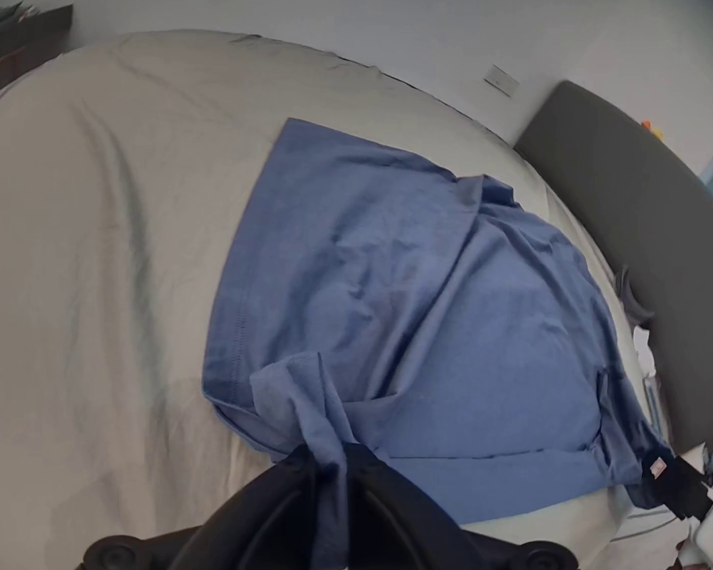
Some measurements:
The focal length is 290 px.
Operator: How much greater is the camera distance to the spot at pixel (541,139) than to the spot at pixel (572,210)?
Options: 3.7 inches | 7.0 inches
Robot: 7.0 inches
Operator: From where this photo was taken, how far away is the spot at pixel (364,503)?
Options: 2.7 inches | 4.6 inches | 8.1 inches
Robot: 2.7 inches
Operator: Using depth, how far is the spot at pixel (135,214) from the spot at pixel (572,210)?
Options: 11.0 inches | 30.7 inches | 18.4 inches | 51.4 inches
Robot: 51.4 inches
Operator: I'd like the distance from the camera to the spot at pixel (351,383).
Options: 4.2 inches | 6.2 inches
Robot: 6.2 inches
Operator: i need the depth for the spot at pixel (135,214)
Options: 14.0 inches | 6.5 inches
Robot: 6.5 inches
